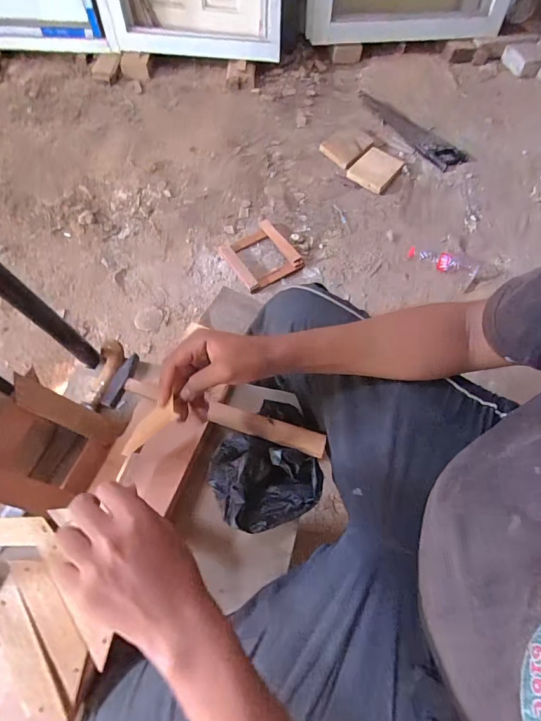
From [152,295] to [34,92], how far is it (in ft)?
4.075

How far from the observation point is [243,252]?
52.07 inches

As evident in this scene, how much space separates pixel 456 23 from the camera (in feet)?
5.119

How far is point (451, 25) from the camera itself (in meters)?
1.563

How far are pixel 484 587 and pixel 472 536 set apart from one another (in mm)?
35

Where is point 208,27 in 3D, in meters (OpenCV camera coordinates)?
(-0.283, -1.548, 1.739)

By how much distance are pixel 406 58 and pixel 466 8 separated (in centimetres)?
26.7

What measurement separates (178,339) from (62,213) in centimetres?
71.3

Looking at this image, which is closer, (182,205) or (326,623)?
(326,623)

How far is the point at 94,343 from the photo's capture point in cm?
117.6

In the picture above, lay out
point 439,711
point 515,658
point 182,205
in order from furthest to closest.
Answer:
1. point 182,205
2. point 439,711
3. point 515,658

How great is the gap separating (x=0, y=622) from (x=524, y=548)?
55.8 cm

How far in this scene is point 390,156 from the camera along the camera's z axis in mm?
1448

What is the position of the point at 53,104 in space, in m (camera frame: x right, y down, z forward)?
(-0.968, -1.156, 1.732)

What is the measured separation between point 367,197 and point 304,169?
0.286 metres

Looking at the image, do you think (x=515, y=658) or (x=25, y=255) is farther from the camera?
(x=25, y=255)

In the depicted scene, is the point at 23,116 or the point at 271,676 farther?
the point at 23,116

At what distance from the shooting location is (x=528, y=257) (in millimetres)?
1268

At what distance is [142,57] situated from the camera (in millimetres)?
1855

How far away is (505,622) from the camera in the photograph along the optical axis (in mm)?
257

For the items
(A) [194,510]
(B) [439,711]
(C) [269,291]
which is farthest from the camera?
(C) [269,291]

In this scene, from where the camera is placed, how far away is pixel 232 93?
1.721 meters

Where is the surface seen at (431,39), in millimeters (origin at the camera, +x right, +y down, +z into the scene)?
(728, -1446, 1640)
